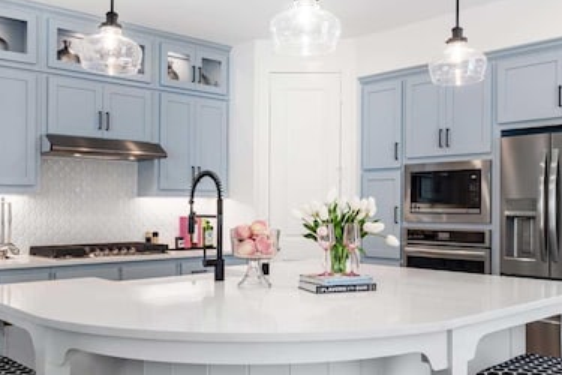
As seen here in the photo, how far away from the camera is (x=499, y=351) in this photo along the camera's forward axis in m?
2.53

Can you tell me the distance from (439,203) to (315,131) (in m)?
1.22

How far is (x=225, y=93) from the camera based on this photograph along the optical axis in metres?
5.32

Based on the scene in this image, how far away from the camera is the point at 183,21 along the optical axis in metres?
4.66

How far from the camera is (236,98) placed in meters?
5.31

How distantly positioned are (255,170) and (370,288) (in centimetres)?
278

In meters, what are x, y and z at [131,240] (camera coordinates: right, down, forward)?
(-1.22, 0.43, 5.08)

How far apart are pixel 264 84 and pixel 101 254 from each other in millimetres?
1879

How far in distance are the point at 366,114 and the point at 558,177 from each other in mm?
1687

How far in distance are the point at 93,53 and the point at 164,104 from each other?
2.32 meters

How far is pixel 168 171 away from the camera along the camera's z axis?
4.94m

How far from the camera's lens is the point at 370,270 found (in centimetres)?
309

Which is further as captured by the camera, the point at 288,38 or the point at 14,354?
the point at 14,354

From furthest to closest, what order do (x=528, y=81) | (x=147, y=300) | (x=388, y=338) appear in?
(x=528, y=81), (x=147, y=300), (x=388, y=338)

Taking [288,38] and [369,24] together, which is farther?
[369,24]

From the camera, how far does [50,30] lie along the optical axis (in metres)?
4.33

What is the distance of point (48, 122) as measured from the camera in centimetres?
430

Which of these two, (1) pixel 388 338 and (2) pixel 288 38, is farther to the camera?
(2) pixel 288 38

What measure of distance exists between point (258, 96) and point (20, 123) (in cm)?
183

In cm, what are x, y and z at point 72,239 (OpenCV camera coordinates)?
(-157, 39, 473)

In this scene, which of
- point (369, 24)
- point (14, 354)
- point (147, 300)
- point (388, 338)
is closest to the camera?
point (388, 338)

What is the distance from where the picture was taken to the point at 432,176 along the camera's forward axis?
450cm

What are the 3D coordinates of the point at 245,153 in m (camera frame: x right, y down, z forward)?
(-0.30, -0.28, 5.19)
